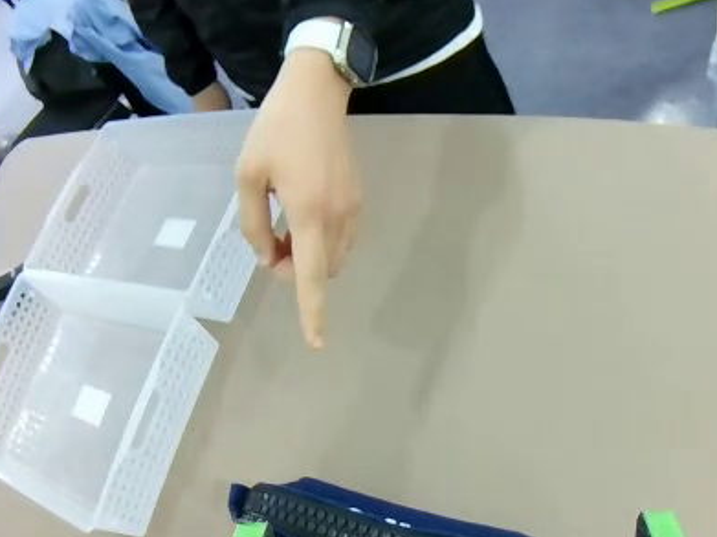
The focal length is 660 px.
Q1. Check which of the point at x=508, y=334 and the point at x=391, y=532 is farther from the camera.
A1. The point at x=508, y=334

Q2. How far is the point at x=615, y=6 from where the picture was taken?
A2. 197.6 centimetres

Q3. Which has more distance from the camera: the point at x=413, y=120 or the point at x=198, y=427?
A3. The point at x=413, y=120

Q4. How far would I have to move to get from the point at x=413, y=120 to the point at x=508, y=334 in a straight line?
A4. 27.3 centimetres

Q5. Find the real distance, not the image one, between the point at x=252, y=460 and the point at x=615, y=6.
A5. 199.4 centimetres

Q6. What's the straight distance from the point at x=290, y=380 over to the point at x=198, y=427?
A6. 10.0 centimetres

